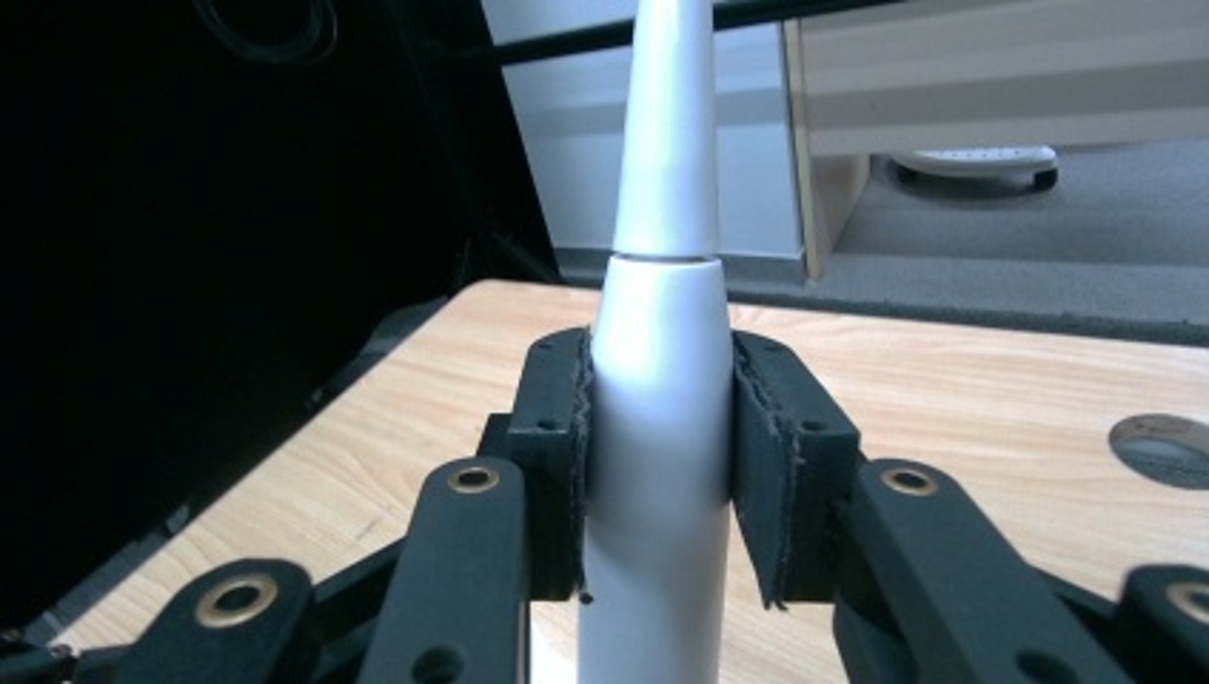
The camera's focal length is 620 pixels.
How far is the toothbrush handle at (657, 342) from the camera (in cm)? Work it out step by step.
Physical size ≈ 2.1 cm
Endpoints: (591, 339), (730, 346)
Apparent size = √((730 - 591)² + (346 - 339)²) = 139 px
Distance from the camera = focal length × physical size / apparent size = 620 × 2.1 / 139 = 9.4 cm
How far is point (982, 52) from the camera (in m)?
1.057
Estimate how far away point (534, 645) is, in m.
0.300
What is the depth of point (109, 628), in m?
0.380
